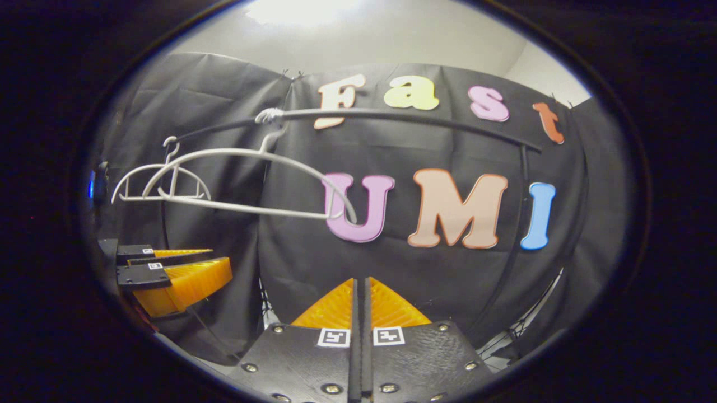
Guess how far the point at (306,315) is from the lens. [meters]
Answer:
The depth is 0.089 m.
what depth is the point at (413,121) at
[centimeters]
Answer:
The point at (413,121) sits about 24.4 cm away.
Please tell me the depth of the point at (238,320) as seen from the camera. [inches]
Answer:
24.3 in or so.
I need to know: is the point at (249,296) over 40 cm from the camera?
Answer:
yes
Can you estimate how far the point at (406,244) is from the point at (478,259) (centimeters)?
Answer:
approx 29.9 cm
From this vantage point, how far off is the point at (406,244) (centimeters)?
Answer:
I'd say 64.0 cm.
